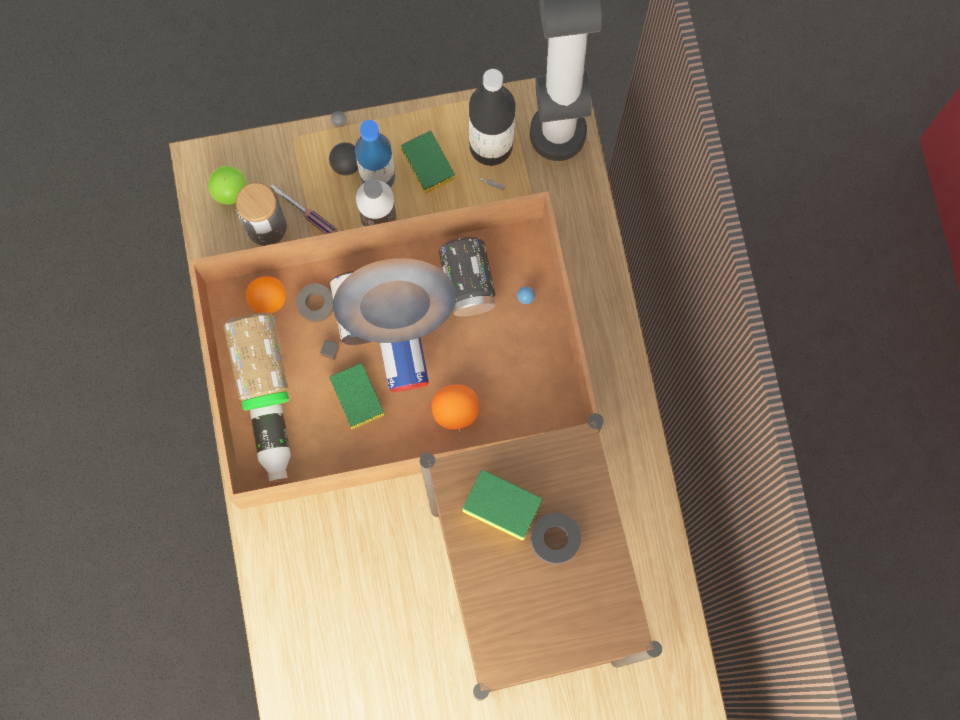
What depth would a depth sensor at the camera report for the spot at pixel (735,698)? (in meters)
Looks like 3.03 m.
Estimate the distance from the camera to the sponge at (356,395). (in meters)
Maybe 2.64 m.
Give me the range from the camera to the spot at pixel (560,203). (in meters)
Close to 2.74 m.
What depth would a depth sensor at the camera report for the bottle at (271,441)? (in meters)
It's about 2.59 m away.
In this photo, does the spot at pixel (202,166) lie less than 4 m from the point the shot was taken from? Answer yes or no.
Yes.
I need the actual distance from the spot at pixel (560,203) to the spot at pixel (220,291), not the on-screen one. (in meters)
Around 0.60 m, point to point.
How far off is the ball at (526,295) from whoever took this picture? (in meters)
Somewhere near 2.67 m.
